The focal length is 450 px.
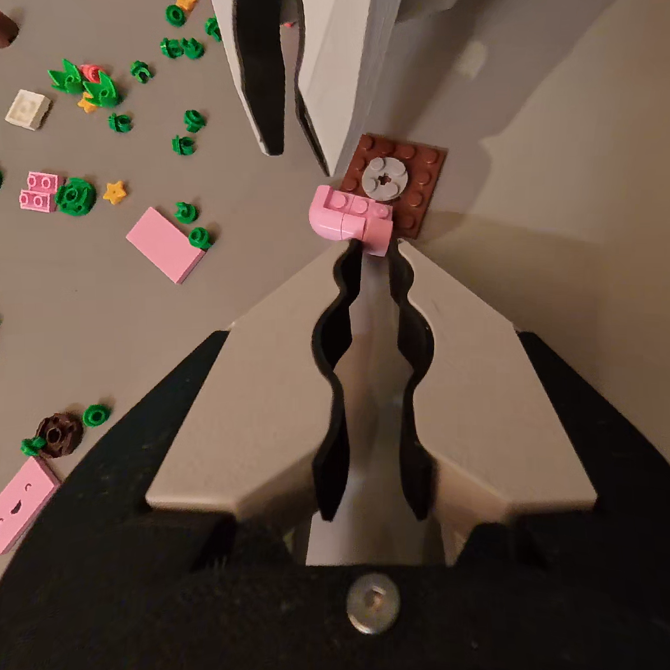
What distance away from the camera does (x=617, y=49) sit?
0.439ft

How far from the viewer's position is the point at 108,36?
0.208 m

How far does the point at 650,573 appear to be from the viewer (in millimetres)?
56

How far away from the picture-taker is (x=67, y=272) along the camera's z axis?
7.70 inches

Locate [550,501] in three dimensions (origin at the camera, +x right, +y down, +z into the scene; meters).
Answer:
(0.031, 0.023, 0.064)

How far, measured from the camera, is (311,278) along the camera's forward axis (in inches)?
4.50

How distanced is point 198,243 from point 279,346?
92 mm

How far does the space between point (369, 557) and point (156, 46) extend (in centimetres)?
22.2

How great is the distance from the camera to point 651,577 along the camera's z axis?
5.5 centimetres

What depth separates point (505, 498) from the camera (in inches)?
2.55

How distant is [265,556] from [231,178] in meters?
0.149

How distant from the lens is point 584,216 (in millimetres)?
132

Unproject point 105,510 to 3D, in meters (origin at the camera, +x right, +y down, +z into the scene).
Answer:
(-0.031, 0.024, 0.069)

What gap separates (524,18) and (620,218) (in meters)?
0.082

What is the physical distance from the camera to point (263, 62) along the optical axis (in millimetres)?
132

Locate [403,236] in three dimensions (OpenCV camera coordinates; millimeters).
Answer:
(24, -35, 150)
